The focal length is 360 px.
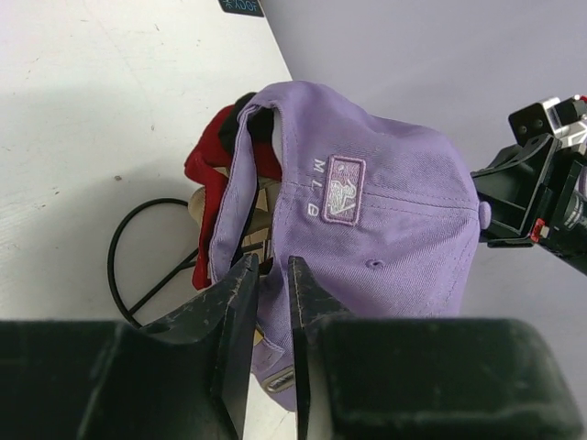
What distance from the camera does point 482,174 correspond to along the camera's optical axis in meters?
0.31

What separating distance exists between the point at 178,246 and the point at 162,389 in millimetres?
334

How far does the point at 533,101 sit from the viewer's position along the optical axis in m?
0.51

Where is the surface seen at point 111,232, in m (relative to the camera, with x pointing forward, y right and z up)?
(0.320, -0.157, -0.008)

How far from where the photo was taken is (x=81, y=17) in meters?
0.35

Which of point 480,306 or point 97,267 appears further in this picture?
point 480,306

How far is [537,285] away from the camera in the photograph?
60.0cm

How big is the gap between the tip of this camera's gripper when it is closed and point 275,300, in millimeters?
19

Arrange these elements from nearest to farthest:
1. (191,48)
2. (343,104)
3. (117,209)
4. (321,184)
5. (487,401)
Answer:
(487,401) → (321,184) → (343,104) → (117,209) → (191,48)

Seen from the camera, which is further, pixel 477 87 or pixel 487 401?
pixel 477 87

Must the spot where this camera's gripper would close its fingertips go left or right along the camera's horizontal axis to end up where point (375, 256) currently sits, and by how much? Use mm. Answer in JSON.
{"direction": "right", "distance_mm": 47}

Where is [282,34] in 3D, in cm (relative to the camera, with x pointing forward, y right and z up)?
(66.4, -0.7, 35.1)

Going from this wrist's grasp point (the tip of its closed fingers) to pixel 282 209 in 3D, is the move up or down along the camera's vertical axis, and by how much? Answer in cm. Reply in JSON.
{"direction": "up", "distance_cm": 2.3}

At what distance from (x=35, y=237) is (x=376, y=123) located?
0.26 meters

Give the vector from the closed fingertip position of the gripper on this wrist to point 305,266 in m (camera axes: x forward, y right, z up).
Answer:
(-0.023, 0.012, 0.002)

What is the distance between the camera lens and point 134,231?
33.6 centimetres

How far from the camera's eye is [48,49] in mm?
314

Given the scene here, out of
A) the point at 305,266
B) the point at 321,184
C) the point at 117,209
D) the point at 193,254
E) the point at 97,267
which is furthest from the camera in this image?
the point at 193,254

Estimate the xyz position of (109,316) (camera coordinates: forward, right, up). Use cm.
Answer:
(30.3, -15.0, -7.9)

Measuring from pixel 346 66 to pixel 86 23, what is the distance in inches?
16.41

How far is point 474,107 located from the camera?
55.2 centimetres

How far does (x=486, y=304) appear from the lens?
66.0cm

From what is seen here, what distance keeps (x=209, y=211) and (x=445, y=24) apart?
543 millimetres

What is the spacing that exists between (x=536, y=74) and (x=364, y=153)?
481 mm

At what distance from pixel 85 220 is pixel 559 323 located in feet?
2.38

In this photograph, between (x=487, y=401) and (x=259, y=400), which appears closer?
(x=487, y=401)

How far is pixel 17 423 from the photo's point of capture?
1.14 inches
